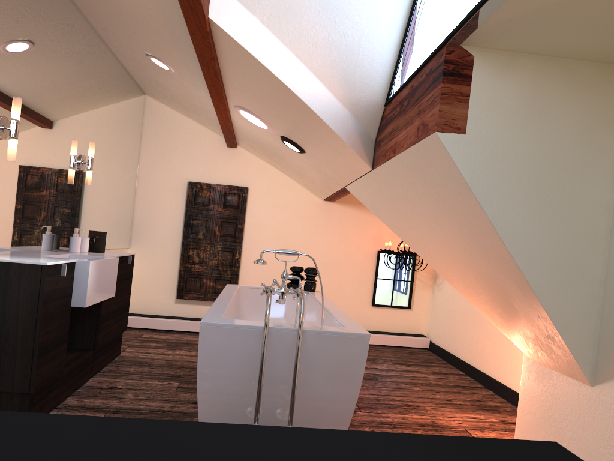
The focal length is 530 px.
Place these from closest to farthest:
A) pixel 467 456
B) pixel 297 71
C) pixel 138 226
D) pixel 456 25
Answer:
pixel 467 456, pixel 456 25, pixel 297 71, pixel 138 226

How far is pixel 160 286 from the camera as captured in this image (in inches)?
229

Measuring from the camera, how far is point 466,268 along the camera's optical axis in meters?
2.82

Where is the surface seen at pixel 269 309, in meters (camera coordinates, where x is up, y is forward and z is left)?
(-0.27, 2.44, 0.17)

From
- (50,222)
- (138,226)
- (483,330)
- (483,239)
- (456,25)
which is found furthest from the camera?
(138,226)

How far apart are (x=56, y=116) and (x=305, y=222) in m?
3.01

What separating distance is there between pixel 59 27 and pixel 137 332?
10.0 ft

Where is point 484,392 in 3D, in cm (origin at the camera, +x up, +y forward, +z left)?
(-112, 422, -141)

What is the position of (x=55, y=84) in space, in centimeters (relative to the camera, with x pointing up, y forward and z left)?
(106, 338, 160)

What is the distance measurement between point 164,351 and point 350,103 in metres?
2.78

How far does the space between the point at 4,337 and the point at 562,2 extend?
2761 mm

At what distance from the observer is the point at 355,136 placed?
3247 mm

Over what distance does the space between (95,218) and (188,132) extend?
178 cm

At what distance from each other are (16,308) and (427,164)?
6.86 ft

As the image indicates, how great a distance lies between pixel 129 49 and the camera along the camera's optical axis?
4.09 m

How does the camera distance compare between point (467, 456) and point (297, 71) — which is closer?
point (467, 456)

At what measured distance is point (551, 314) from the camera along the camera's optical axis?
222cm

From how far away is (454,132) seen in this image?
7.13ft

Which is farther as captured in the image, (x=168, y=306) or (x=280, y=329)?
(x=168, y=306)

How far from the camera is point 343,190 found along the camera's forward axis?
4.70m

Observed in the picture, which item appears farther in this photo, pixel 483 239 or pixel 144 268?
pixel 144 268

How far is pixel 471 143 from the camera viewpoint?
218 centimetres

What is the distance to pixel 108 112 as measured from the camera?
14.9ft
